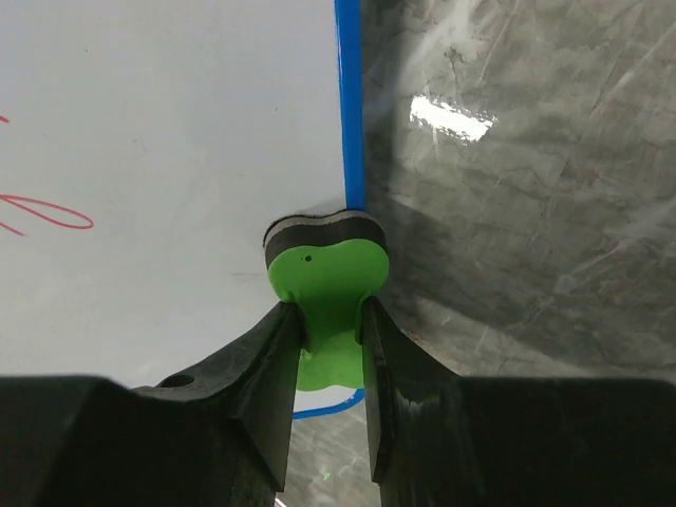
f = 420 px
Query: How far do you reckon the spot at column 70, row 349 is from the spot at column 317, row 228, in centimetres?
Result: 10.8cm
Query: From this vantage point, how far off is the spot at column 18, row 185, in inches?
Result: 4.4in
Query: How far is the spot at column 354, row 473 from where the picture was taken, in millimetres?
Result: 276mm
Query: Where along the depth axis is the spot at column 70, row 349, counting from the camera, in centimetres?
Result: 15.4cm
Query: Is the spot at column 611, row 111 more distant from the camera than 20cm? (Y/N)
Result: N
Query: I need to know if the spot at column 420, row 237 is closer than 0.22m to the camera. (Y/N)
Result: Y
